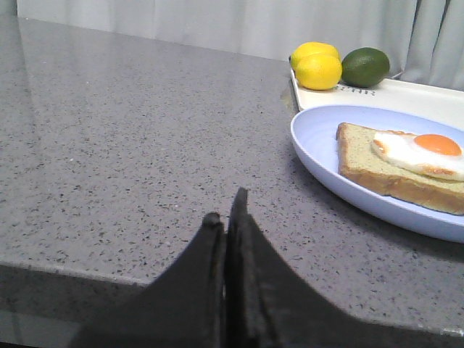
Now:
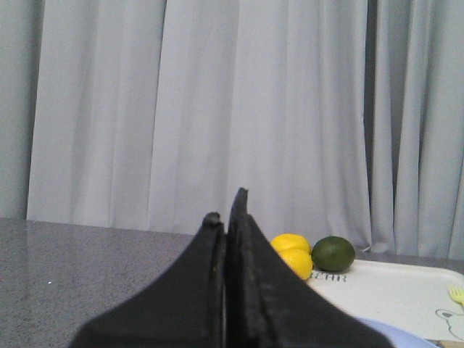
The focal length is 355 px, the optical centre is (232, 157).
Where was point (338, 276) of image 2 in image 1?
[366, 91]
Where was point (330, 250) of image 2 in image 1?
[364, 61]
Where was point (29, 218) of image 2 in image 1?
[20, 14]
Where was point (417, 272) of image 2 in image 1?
[451, 96]
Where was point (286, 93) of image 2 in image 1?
out of view
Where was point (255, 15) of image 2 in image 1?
out of view
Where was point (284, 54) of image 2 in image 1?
out of view
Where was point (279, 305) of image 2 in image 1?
on the gripper
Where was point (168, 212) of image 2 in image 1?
[178, 17]
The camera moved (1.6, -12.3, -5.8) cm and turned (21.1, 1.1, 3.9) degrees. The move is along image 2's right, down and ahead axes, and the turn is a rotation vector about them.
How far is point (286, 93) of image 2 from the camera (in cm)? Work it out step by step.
Same point in image 1: out of view, so can't triangulate
Estimated depth ~ 80.0 cm
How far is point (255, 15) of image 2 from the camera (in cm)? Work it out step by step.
Same point in image 1: out of view, so can't triangulate
Estimated depth ~ 78.9 cm
